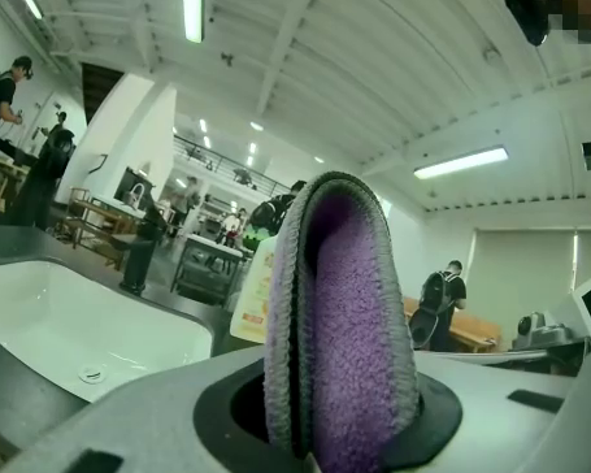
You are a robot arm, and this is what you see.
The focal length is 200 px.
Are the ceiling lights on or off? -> The ceiling lights are on.
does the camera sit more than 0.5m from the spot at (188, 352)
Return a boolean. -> False
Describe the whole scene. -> A folded purple and grey fuzzy cloth stands up in the foreground, with a white sink to its left and a pale bottle partly hidden behind it. Behind them is a large, bright room with tables and several people, including one wearing a backpack on the right. The ceiling is white with long lights.
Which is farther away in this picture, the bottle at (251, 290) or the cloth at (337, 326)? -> The bottle is more distant.
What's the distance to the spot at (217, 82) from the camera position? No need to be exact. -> 2.4m or so.
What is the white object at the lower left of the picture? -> A sink
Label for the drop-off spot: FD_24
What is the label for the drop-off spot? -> FD_24
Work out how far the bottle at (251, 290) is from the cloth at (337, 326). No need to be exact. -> I get 0.3m.
